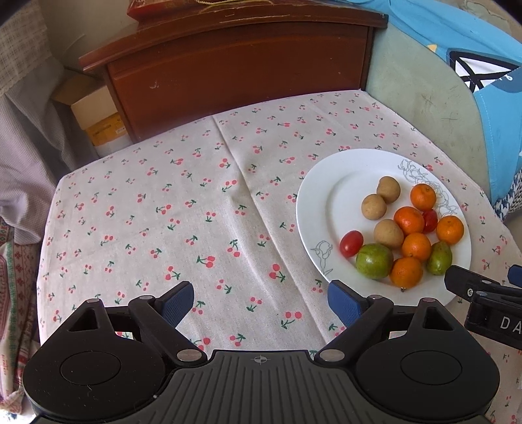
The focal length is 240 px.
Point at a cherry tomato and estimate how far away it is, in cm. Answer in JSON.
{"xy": [352, 242], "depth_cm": 19.9}
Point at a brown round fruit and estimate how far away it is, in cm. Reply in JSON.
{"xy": [374, 206], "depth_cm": 21.7}
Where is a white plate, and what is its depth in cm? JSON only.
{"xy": [334, 189], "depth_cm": 24.9}
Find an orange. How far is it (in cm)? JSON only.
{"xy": [450, 227], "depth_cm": 18.9}
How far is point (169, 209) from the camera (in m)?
0.26
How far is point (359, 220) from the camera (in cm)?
22.9
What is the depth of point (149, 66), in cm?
26.8
